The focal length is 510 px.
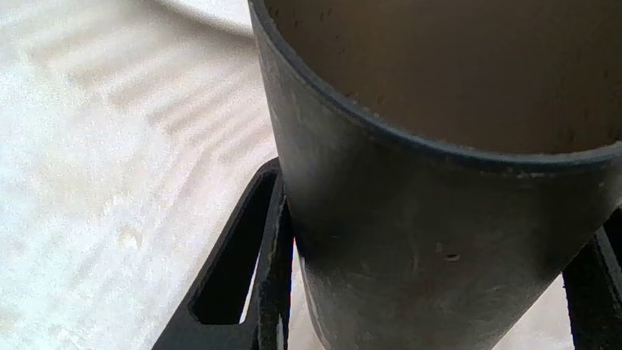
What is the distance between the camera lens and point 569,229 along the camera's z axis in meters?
0.088

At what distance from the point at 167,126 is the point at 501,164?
0.653 feet

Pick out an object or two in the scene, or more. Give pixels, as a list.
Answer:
- dark smoky cup (451, 138)

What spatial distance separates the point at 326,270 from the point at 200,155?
12.6 cm

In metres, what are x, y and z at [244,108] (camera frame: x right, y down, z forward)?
(-0.032, -0.033, 0.260)

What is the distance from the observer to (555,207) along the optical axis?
0.078 m

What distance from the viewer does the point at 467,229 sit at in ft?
0.275

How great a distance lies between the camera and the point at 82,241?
0.663 ft

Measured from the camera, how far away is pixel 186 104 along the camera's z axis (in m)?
0.255

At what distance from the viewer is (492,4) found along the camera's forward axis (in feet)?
0.464

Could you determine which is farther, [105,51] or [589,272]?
[105,51]

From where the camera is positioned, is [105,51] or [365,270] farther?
[105,51]

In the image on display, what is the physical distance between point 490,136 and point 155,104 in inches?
6.30

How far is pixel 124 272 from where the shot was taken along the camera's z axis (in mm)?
196

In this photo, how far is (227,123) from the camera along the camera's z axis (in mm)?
252

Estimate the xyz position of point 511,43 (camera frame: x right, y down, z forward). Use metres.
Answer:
(0.059, -0.038, 0.143)

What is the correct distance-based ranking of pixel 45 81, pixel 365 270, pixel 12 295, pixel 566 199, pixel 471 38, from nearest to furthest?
pixel 566 199, pixel 365 270, pixel 471 38, pixel 12 295, pixel 45 81

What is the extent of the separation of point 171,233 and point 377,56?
11.0 cm
